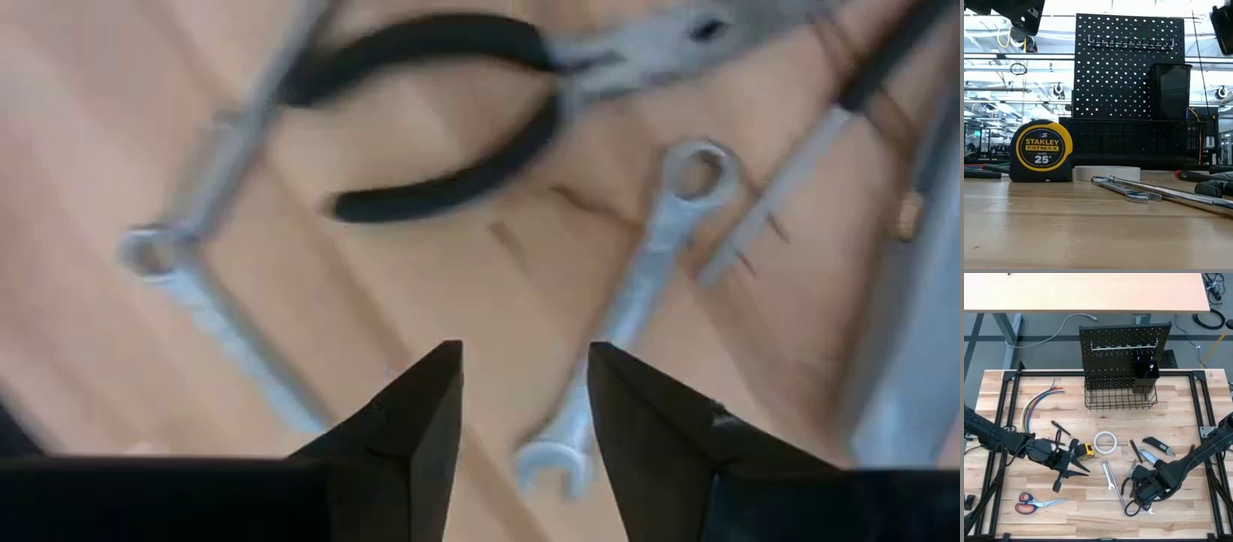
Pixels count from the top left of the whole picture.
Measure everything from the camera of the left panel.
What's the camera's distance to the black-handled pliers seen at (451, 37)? 13.6 cm
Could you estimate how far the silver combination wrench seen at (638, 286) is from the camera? 15.3 cm
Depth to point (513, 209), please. 15.2 cm
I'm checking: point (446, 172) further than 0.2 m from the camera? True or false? false
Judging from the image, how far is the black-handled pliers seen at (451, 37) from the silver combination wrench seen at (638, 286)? 9.3 cm
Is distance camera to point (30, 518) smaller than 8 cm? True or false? true
